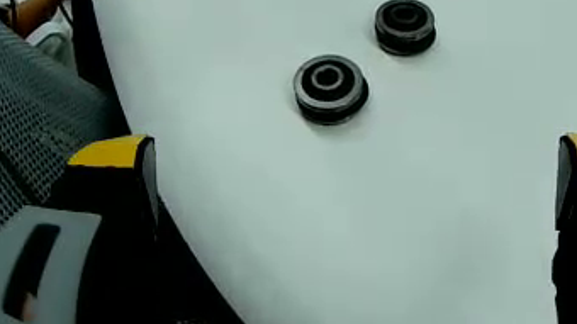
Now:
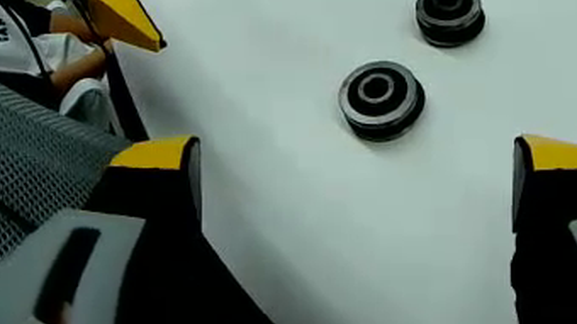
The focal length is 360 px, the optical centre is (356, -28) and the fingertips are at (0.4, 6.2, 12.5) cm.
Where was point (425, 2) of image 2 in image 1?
[384, 12]
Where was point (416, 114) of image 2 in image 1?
[359, 106]
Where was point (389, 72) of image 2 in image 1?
[341, 65]
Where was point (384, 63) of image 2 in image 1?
[337, 57]
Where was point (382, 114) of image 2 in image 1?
[329, 101]
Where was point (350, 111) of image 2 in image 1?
[301, 93]
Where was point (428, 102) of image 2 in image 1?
[372, 98]
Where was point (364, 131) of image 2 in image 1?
[310, 113]
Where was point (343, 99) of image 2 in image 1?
[297, 82]
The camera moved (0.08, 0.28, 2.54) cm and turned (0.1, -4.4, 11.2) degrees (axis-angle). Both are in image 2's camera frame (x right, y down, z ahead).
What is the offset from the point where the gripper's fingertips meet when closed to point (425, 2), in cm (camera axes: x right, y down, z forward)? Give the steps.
In image 1: (384, 12)
Lens distortion: small
With the camera's turn undone = (384, 12) rotated by (-0.1, 4.4, -11.2) degrees = (419, 4)
Shift in x = 419 − 425 = -6 px, too small to triangulate
Estimated depth ≈ 22.6 cm
Right of the camera = (x − centre x) × depth / focal length = (425 − 356) × 22.6 / 360 = 4.3 cm
Down from the camera = (y − centre y) × depth / focal length = (2 − (-28)) × 22.6 / 360 = 1.9 cm
From the fingertips = (right, down, depth) − fingertips = (4.3, 1.9, 22.6) − (0.4, 6.2, 12.5) = (3.9, -4.3, 10.1) cm
Would the fingertips close on that exact spot? no
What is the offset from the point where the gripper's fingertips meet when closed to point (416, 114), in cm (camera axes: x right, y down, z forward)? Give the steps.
In image 1: (359, 106)
Lens distortion: too large to triangulate
Estimated depth ≈ 17.2 cm
Right of the camera ≈ 3.1 cm
Down from the camera ≈ 7.3 cm
From the fingertips = (right, down, depth) − fingertips = (3.1, 7.3, 17.2) − (0.4, 6.2, 12.5) = (2.7, 1.1, 4.7) cm
Would the fingertips close on that exact spot? no
